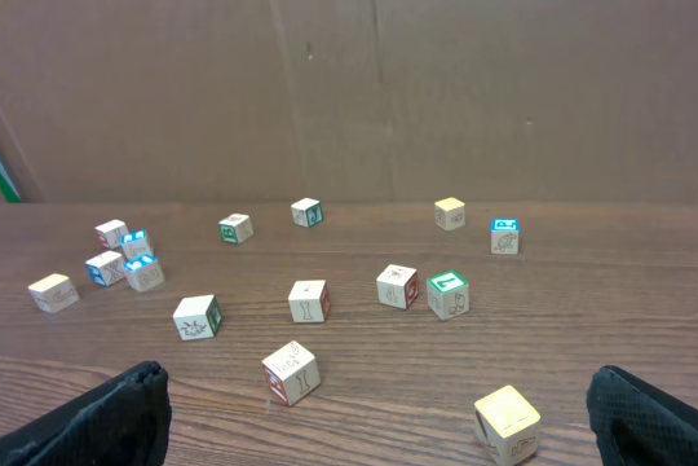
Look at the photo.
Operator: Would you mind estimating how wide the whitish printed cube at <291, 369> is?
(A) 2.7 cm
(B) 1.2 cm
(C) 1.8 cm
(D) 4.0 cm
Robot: D
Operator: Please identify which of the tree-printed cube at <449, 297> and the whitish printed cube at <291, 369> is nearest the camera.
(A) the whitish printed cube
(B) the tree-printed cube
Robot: A
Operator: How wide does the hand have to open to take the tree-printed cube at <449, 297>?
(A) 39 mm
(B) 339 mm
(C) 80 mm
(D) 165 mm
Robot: A
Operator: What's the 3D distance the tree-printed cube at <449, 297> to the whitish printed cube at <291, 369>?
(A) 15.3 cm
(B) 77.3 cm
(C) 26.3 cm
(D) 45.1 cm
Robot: A
